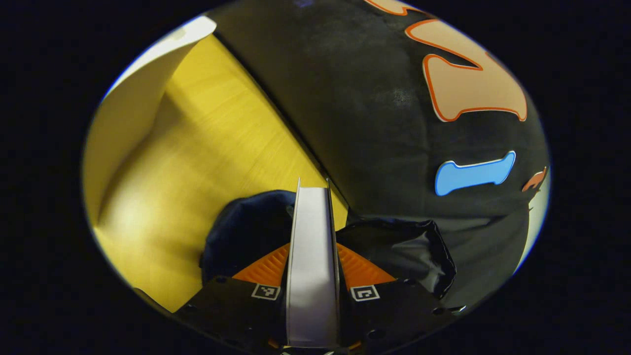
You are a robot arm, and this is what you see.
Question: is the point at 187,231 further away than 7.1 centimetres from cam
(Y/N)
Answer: Y

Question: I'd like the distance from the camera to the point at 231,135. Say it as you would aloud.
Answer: twenty-four centimetres

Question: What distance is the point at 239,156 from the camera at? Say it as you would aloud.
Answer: twenty-five centimetres

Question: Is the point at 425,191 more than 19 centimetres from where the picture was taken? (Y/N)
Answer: Y

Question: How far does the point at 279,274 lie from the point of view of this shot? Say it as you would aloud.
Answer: nine centimetres

